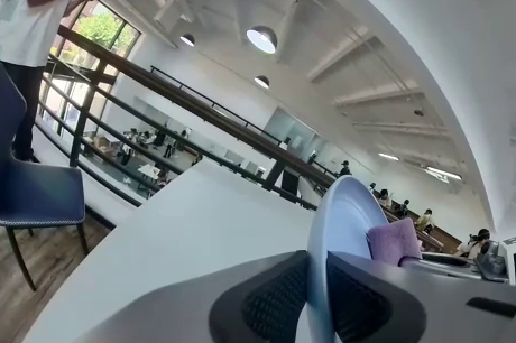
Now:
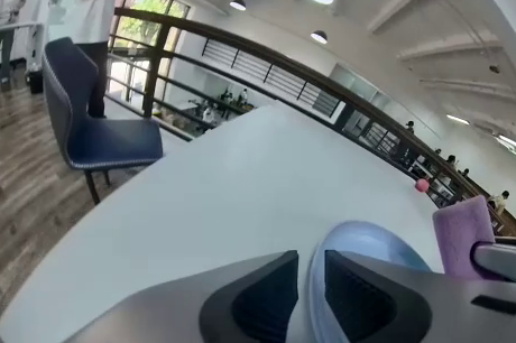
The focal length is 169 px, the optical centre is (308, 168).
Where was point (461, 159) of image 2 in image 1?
[395, 191]
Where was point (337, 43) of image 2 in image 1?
[278, 88]
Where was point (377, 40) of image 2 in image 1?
[315, 88]
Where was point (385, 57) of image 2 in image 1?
[322, 103]
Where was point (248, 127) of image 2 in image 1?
[166, 206]
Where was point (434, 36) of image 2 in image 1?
[366, 85]
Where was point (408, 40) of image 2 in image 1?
[343, 89]
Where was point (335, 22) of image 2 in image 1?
[278, 69]
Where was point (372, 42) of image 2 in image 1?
[311, 89]
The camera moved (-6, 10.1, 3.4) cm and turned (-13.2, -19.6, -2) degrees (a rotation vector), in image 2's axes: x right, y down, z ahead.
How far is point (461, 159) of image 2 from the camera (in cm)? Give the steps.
Match in image 1: (395, 191)
Lens distortion: too large to triangulate
Depth: about 467.3 cm
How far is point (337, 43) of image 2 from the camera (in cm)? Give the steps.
Match in image 1: (278, 88)
Lens distortion: too large to triangulate
Depth: about 510.1 cm
